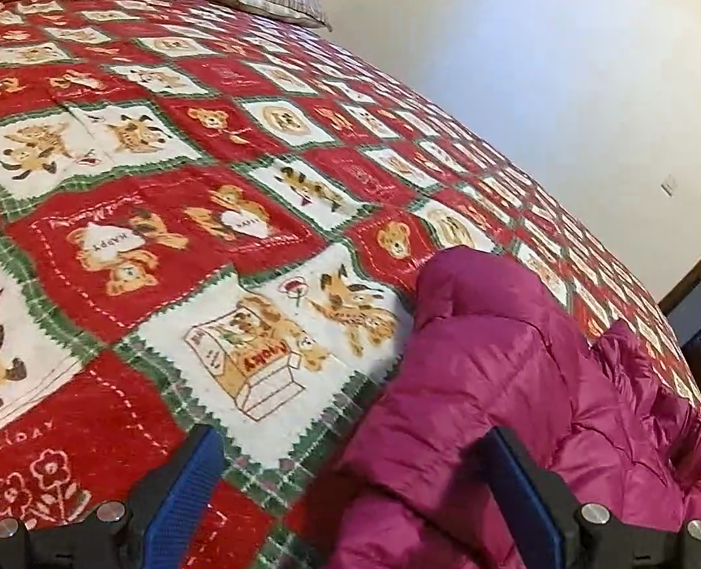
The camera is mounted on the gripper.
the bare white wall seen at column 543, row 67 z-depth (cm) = 170
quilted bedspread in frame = Yes
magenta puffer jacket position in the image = column 484, row 394
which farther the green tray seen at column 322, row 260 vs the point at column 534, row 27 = No green tray visible
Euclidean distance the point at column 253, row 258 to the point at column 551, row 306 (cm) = 14
